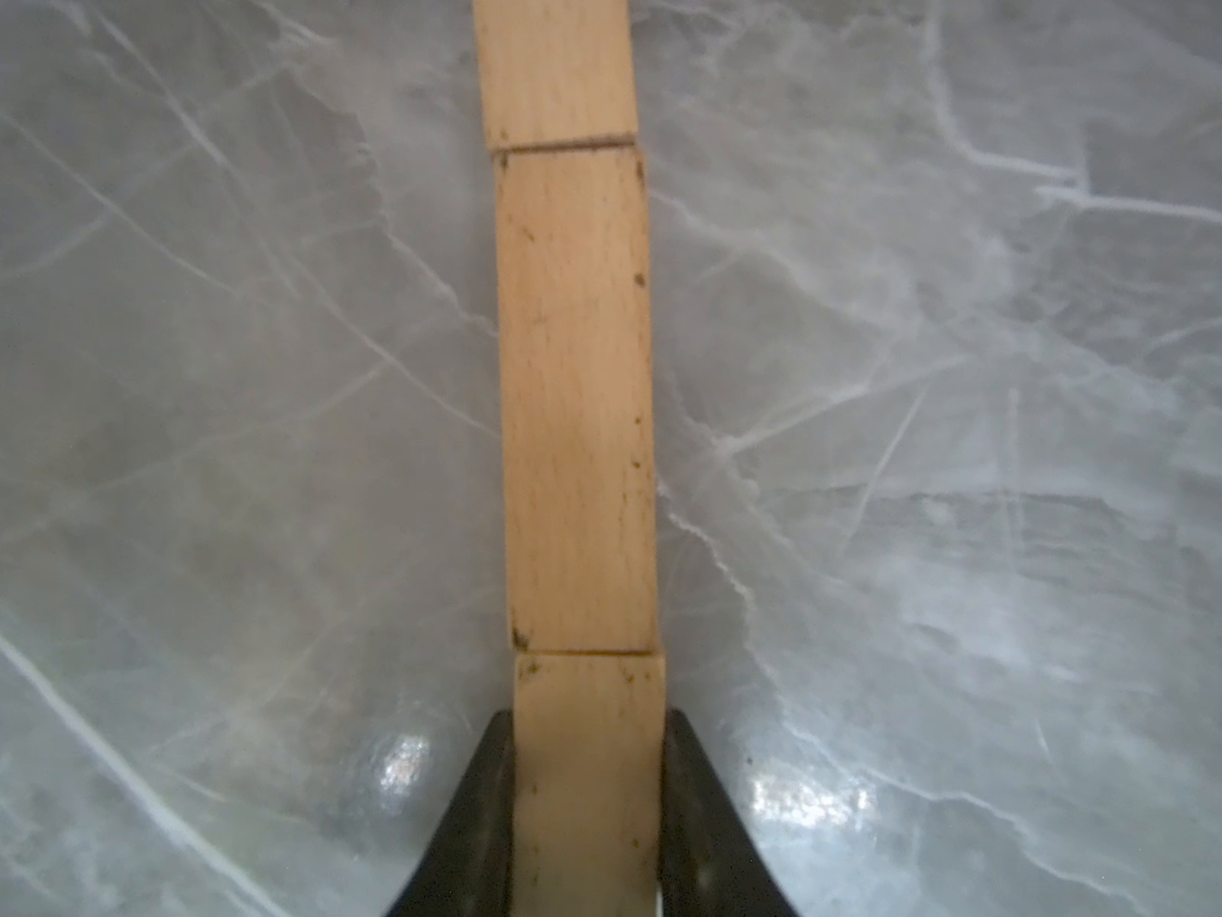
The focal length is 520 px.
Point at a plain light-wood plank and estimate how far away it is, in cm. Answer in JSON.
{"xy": [554, 49], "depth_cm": 8.1}
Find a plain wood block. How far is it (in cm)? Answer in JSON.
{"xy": [589, 701], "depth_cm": 8.3}
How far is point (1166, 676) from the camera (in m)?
0.10
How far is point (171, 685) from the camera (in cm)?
10.1
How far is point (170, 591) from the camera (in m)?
0.10
